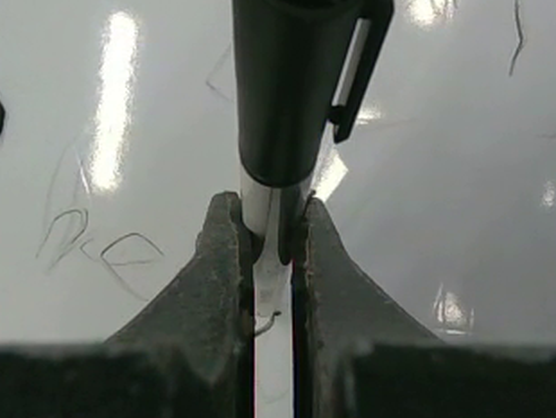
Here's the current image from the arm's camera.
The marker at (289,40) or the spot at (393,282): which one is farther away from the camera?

the spot at (393,282)

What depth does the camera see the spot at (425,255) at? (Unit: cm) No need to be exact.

around 20 centimeters

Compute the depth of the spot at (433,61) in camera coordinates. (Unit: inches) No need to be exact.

around 8 inches

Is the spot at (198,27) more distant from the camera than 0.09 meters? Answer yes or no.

yes

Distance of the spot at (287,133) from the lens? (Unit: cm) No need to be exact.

around 8 centimeters

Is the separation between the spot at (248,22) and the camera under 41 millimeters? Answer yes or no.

no

